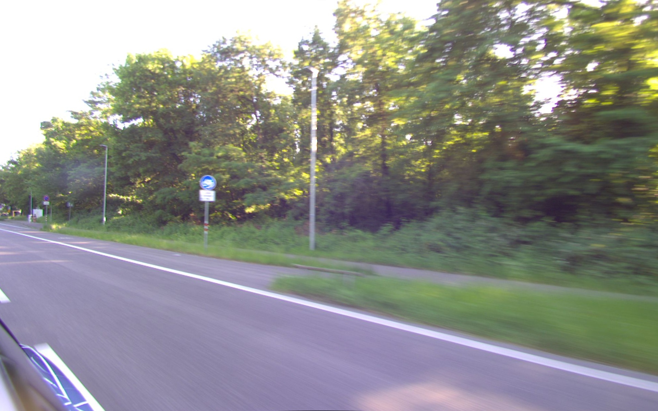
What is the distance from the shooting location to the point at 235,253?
1262 centimetres

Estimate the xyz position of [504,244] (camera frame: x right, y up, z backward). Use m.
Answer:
(5.80, -1.24, -10.94)

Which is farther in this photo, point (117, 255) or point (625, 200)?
point (117, 255)

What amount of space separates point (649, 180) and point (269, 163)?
2108 cm

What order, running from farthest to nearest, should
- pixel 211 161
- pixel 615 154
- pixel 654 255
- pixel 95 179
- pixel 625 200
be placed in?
pixel 95 179 > pixel 211 161 > pixel 625 200 > pixel 615 154 > pixel 654 255

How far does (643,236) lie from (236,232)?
19.2m

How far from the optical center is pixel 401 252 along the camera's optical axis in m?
13.7

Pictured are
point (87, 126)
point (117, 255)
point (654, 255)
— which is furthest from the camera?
point (87, 126)

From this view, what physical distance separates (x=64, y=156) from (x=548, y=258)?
185 ft

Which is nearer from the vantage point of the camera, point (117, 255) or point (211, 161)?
point (117, 255)

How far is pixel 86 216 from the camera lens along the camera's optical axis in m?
41.6

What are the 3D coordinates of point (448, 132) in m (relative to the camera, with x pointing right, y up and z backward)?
(4.41, 2.50, -12.15)

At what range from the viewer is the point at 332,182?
20103 mm

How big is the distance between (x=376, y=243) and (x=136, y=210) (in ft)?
102

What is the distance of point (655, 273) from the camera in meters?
8.47

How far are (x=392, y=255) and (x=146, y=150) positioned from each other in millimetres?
25634

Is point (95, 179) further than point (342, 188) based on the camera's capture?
Yes

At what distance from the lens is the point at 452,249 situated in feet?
39.0

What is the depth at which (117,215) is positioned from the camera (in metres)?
35.1

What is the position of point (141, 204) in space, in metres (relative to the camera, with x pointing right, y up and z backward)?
(-19.42, 0.01, -36.38)

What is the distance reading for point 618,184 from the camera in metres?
11.9

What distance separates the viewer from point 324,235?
17476mm

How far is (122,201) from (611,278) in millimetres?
46603
